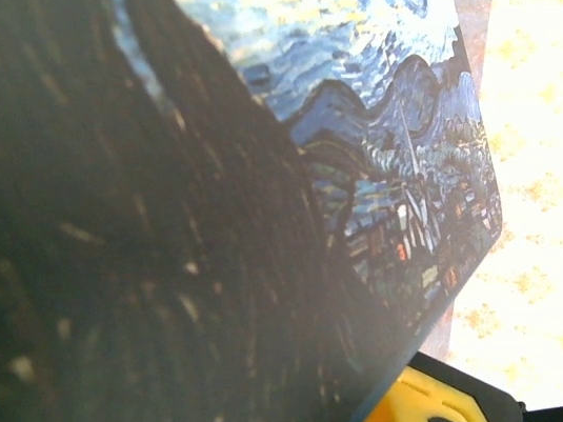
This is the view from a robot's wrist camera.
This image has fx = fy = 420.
(1) Distance of pixel (529,330) from camera < 0.4 m?
(A) No (B) Yes
Solution: A
(2) Pixel (354,258) is how far from pixel (505,201)?
(A) 0.67 m (B) 0.39 m
Solution: A
(3) Tell me how far it is between pixel (348,300) and pixel (318,125). Round it.
Solution: 0.03 m.
(4) What distance is there between pixel (469,315) and pixel (339,232)?
(A) 1.43 m (B) 0.69 m (C) 1.00 m (D) 2.05 m
Solution: B
(5) Tell me the distance from the viewpoint to pixel (354,258).
(A) 0.25 m (B) 0.07 m (C) 0.13 m (D) 0.03 m
Solution: B
(6) Quick one: pixel (469,315) nearer the lens than pixel (318,125)?
(A) Yes (B) No
Solution: B
